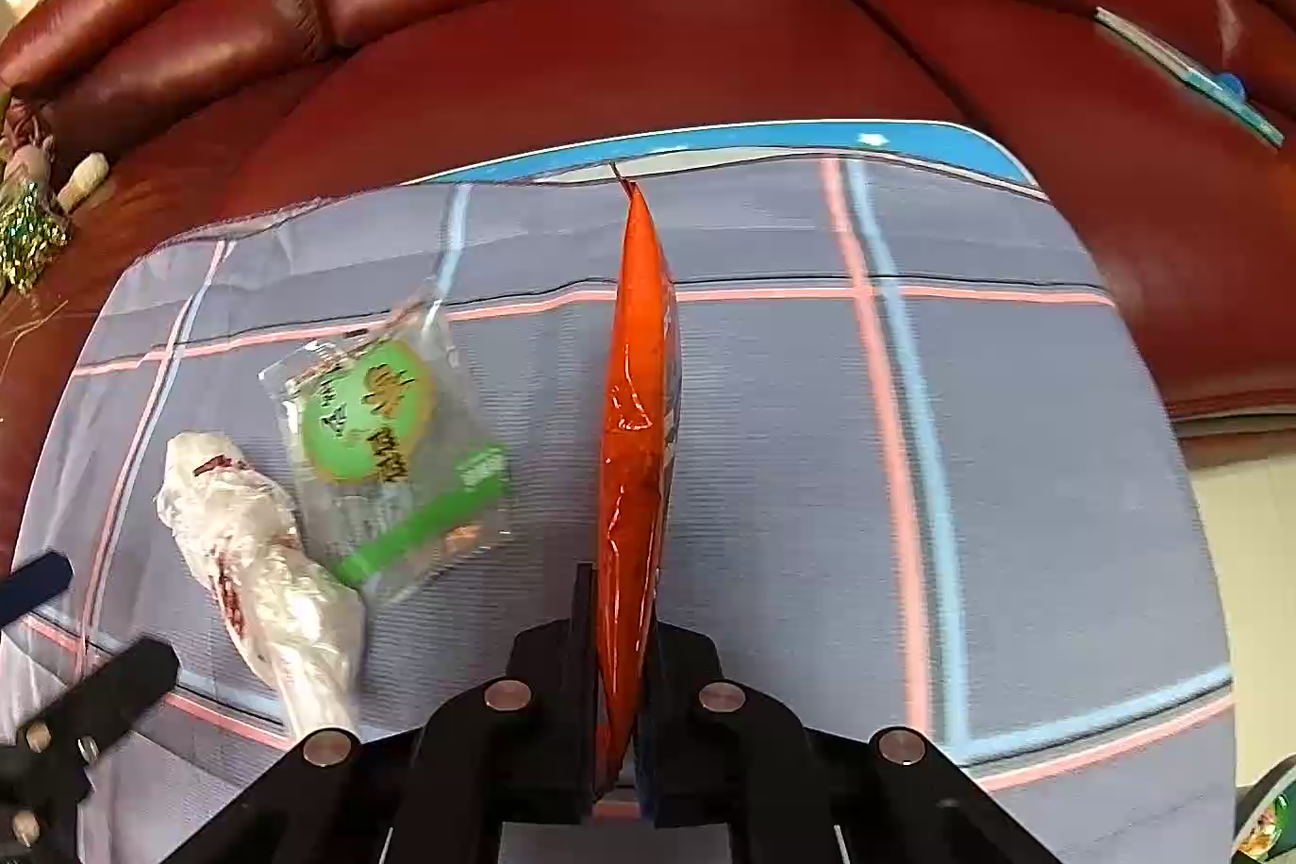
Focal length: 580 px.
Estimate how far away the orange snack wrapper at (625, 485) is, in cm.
9.1
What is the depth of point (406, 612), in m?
0.16
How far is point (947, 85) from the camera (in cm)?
36.9
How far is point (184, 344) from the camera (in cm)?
24.6
